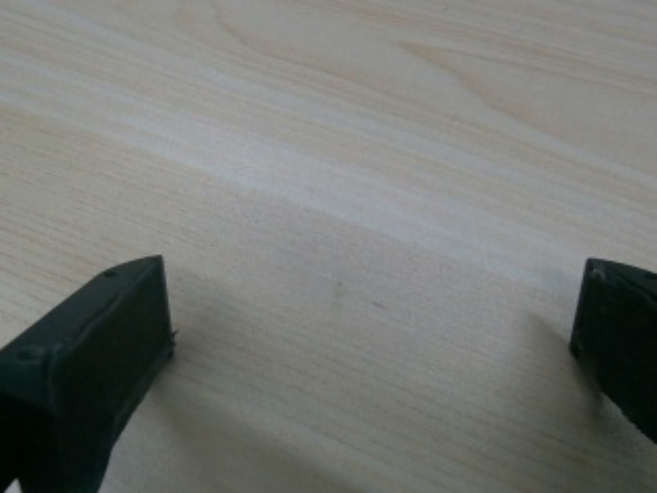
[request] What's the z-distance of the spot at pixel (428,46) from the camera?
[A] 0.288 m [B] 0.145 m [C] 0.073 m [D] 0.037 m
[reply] B
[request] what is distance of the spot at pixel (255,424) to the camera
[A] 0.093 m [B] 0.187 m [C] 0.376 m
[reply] A
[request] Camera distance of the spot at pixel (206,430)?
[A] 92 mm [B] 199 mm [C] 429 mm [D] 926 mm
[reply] A
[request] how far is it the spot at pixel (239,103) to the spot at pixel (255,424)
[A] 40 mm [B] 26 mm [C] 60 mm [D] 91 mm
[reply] D
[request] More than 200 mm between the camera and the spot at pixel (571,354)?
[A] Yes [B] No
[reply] B
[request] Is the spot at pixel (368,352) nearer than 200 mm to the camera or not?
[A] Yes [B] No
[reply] A
